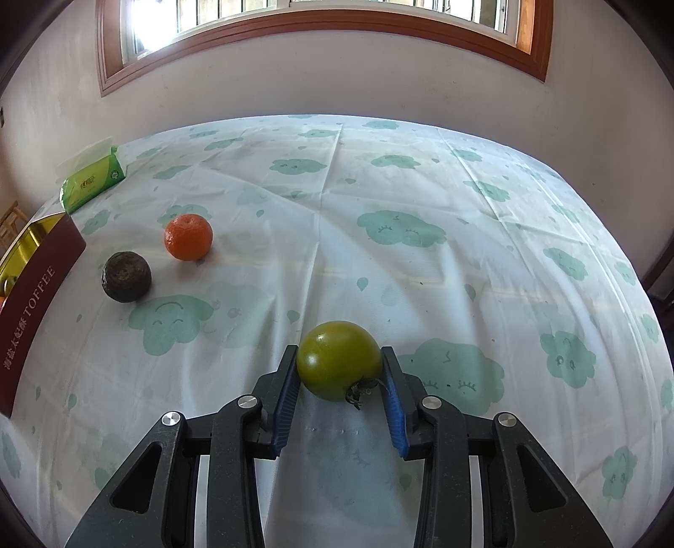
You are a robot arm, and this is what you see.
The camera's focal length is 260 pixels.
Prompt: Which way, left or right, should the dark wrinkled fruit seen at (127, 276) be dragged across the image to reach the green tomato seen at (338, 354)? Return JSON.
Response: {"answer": "right"}

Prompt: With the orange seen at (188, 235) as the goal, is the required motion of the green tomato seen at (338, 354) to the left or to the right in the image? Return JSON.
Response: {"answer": "left"}

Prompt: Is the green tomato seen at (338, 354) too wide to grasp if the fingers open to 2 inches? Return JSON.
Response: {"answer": false}

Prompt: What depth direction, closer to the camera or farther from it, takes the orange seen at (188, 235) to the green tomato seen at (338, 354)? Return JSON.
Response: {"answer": "closer"}

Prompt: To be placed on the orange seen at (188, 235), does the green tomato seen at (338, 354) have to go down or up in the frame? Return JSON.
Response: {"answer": "up"}

